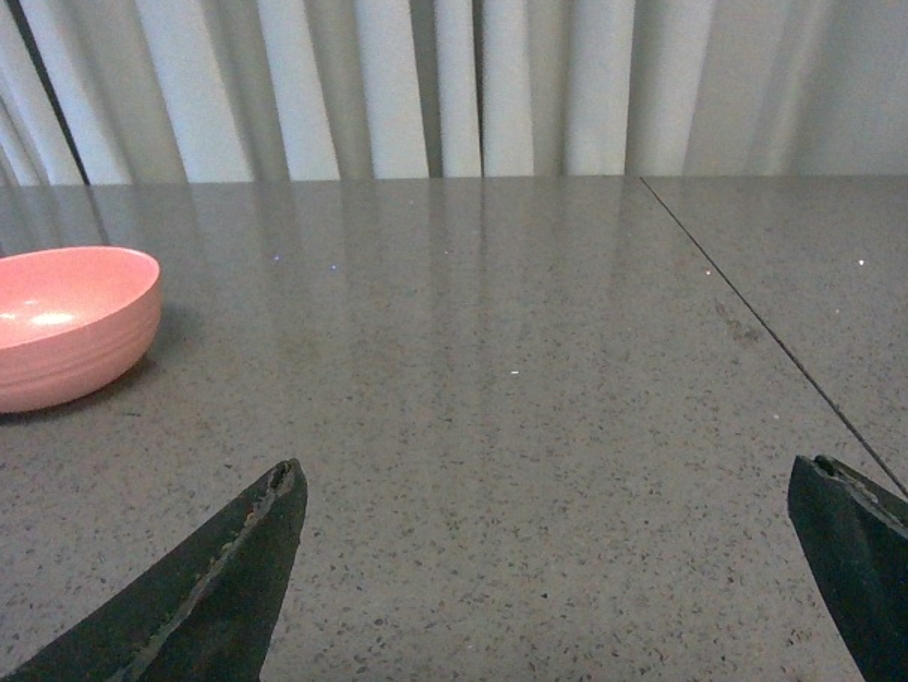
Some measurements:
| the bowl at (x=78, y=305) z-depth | 385 mm |
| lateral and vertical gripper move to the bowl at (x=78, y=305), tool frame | left 271 mm; down 104 mm |
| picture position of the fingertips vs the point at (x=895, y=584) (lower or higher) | higher |
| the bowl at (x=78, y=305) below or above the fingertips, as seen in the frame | above |
